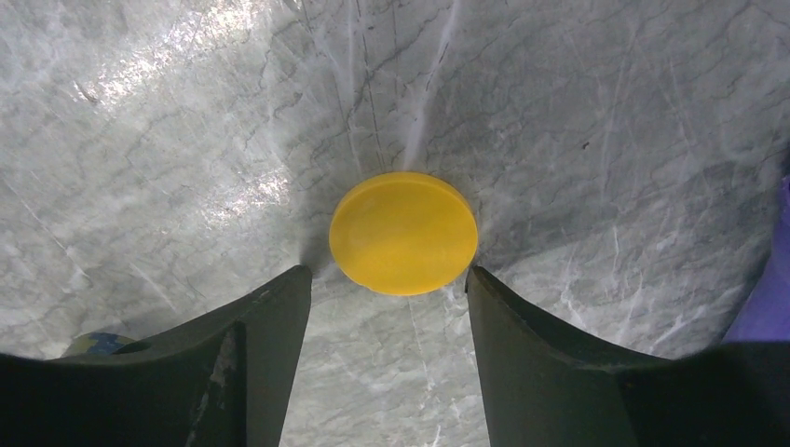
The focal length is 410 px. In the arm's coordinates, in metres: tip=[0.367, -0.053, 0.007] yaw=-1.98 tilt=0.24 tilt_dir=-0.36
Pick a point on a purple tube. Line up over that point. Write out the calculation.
Purple tube: pixel (761, 325)
Spot straight below the gripper: (386, 272)
Offset right in the image ≈ 0.131 m
Offset up in the image ≈ -0.008 m
Image right, in the arm's axes = (cos(yaw), sin(yaw)) = (cos(-1.98), sin(-1.98)) = (-0.398, -0.917)
Image up, in the arm's axes = (-sin(yaw), cos(yaw)) = (0.917, -0.398)
Move = offset right * image right + offset up * image up = 0.131 * (-0.398, -0.917) + (-0.008) * (0.917, -0.398) = (-0.059, -0.117) m
New position = tip + move = (0.367, -0.053) + (-0.059, -0.117) = (0.308, -0.170) m
Distance to move = sqrt((-0.059)^2 + (-0.117)^2) = 0.131 m
Lined up before moving (within 0.02 m)? 0.131 >= 0.02, so no
